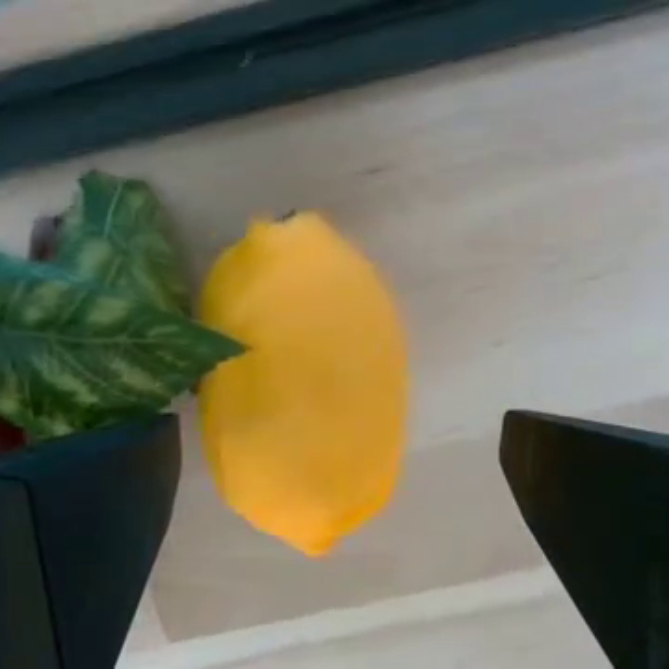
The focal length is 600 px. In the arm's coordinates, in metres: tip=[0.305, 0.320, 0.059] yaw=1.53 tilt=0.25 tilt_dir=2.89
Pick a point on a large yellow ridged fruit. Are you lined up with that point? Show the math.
Large yellow ridged fruit: pixel (305, 398)
Going straight down, the gripper lands at: (326, 428)
Error right in the picture ≈ -0.004 m
Error up in the picture ≈ 0.006 m
Picture right, in the arm's axes = (cos(yaw), sin(yaw)) = (cos(1.53), sin(1.53)) = (0.041, 0.999)
Picture up, in the arm's axes = (-sin(yaw), cos(yaw)) = (-0.999, 0.041)
Move = error right × picture right + error up × picture up = -0.004 × (0.041, 0.999) + 0.006 × (-0.999, 0.041) = (-0.006, -0.004) m
Target = tip + move = (0.305, 0.320) + (-0.006, -0.004) = (0.299, 0.316) m
Distance to move = √((-0.006)² + (-0.004)²) = 0.007 m
Lined up (within 0.02 m)? 0.007 < 0.02, so yes
